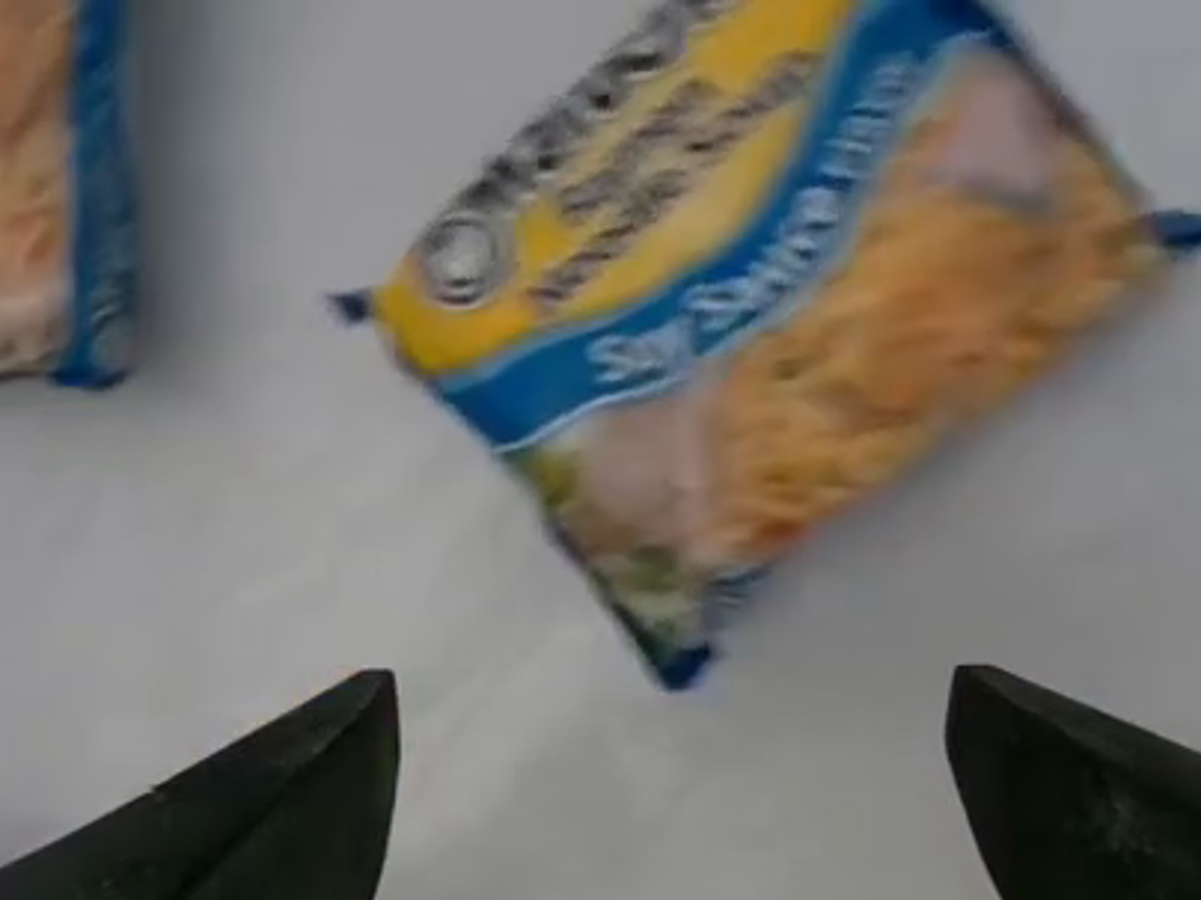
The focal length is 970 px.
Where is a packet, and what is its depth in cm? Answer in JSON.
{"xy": [801, 236], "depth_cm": 17.4}
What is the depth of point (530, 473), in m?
0.191
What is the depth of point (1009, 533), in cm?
19.5
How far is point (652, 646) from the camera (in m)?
0.184
